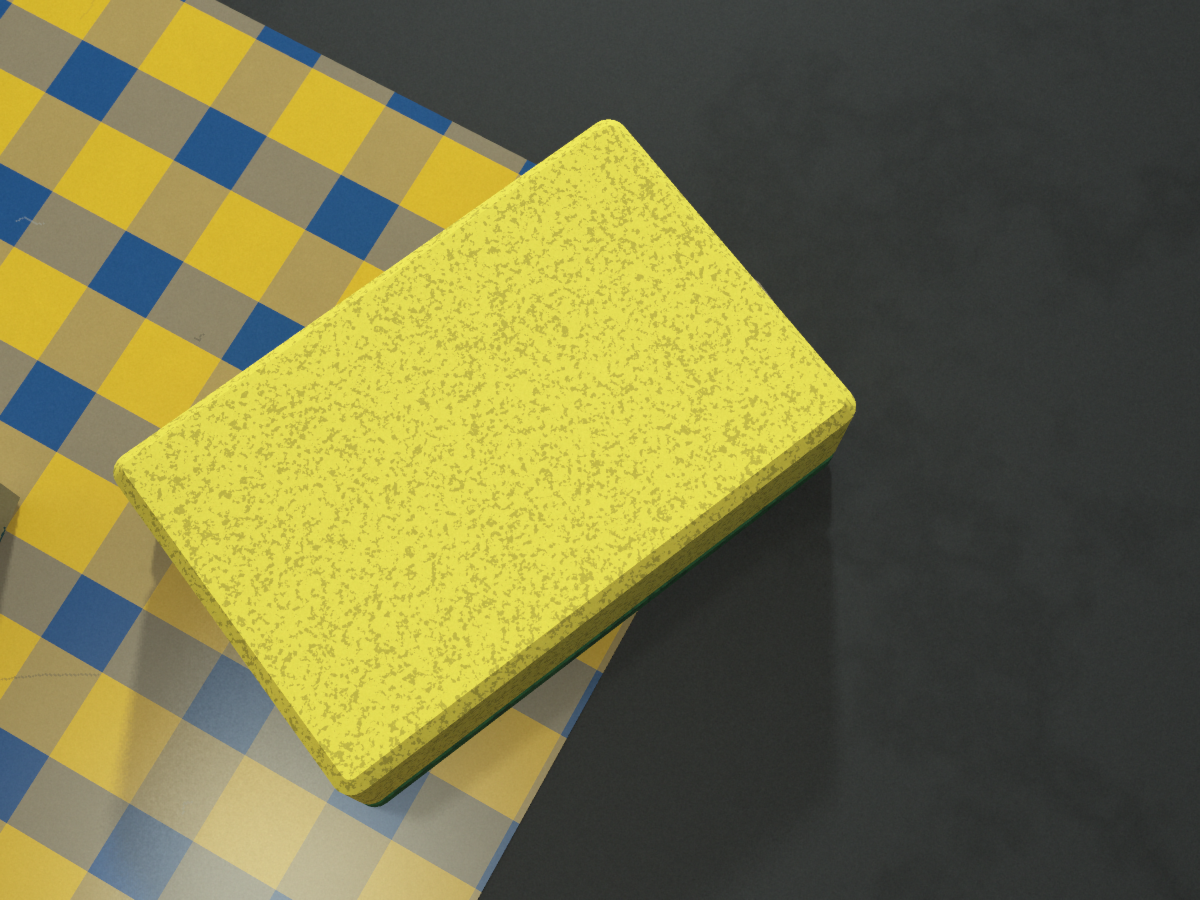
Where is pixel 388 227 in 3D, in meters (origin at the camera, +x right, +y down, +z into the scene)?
(-0.037, -0.039, 0.294)

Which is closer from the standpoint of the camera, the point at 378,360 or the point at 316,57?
the point at 378,360

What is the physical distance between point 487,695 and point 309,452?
1.79 inches

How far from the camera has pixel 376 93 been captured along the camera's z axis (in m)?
0.301

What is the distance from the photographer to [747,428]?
253mm

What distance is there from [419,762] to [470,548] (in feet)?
0.112

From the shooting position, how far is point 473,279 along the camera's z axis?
0.260 m

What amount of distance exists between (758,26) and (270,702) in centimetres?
14.8

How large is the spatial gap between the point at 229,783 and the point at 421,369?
74 millimetres

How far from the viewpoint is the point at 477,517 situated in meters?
0.250

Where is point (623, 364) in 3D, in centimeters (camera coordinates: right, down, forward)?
(0.4, -1.3, 25.6)

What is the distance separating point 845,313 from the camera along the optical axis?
11.46 inches

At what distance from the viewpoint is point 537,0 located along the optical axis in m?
0.307

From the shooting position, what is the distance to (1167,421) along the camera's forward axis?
286mm

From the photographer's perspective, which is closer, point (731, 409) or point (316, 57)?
point (731, 409)

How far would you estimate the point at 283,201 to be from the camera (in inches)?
11.64

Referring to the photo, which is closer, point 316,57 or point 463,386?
point 463,386

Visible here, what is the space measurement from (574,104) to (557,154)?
0.038 metres

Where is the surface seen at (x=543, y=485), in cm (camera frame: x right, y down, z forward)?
(-0.8, 0.5, 25.1)

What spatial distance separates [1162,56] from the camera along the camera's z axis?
1.000 feet
